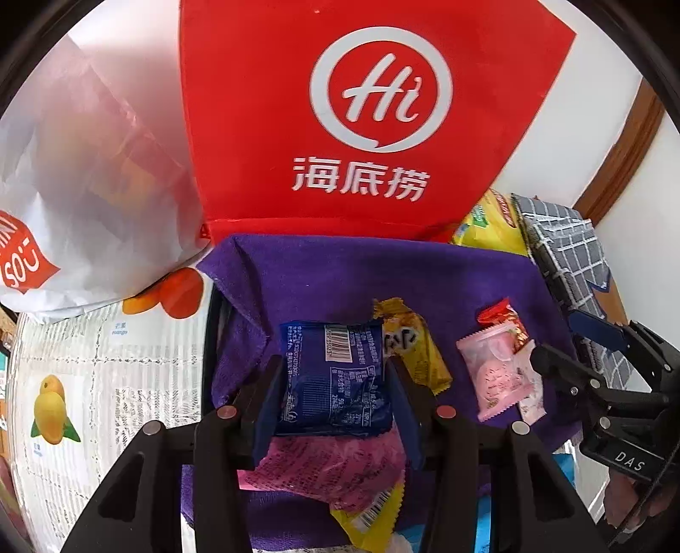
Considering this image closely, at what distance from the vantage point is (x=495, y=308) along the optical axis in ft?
0.705

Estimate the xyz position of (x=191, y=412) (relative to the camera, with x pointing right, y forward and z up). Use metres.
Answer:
(-0.098, 0.146, -0.080)

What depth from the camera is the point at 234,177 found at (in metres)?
0.148

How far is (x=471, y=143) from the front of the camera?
5.47 inches

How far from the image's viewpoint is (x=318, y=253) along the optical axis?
0.202 m

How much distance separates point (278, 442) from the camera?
3.94 inches

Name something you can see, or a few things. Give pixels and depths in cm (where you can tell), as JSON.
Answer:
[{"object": "magenta packet", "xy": [332, 468], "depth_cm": 9.2}, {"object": "purple cloth", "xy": [332, 272], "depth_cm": 21.2}, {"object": "red Haidilao bag", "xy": [361, 119], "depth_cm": 12.6}, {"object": "white plastic bag", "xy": [85, 179]}, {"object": "fruit-print tablecloth", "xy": [106, 383]}, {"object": "blue packet", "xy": [335, 378], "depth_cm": 10.5}]

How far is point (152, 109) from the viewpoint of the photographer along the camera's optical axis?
0.149m

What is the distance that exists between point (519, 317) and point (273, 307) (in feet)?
0.806

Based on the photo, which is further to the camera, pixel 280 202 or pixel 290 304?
pixel 290 304

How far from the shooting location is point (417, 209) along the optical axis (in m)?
0.191

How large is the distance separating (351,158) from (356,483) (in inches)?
7.02

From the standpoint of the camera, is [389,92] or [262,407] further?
[389,92]

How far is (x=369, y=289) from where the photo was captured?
0.710 feet

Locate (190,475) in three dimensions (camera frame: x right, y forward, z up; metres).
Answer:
(-0.076, 0.097, -0.094)

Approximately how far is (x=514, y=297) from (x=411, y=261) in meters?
0.133

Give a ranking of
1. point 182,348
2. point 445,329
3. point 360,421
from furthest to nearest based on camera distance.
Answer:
point 445,329, point 182,348, point 360,421

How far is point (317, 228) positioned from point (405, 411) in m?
0.153
